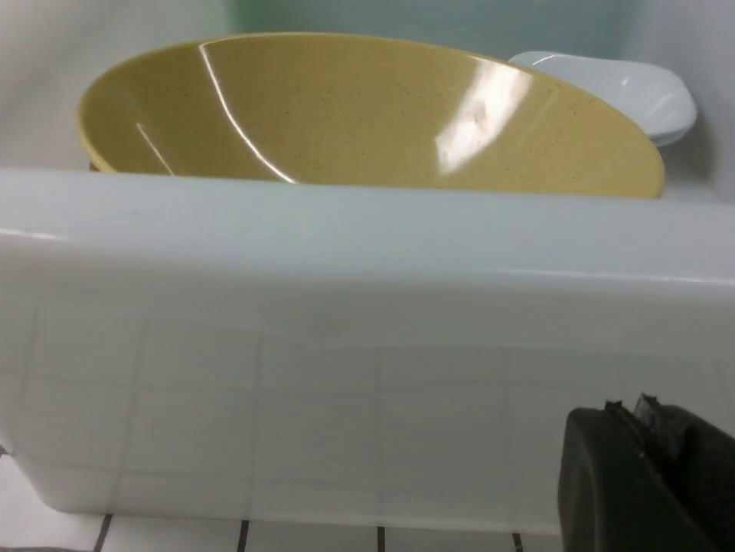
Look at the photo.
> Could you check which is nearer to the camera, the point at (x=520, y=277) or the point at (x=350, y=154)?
The point at (x=520, y=277)
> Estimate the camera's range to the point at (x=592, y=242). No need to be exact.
138 millimetres
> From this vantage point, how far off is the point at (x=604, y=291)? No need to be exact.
131 millimetres
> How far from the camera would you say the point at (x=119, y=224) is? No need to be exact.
134 millimetres
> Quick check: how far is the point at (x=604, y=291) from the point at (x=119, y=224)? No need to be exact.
94 millimetres
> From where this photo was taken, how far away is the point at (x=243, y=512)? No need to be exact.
242 millimetres
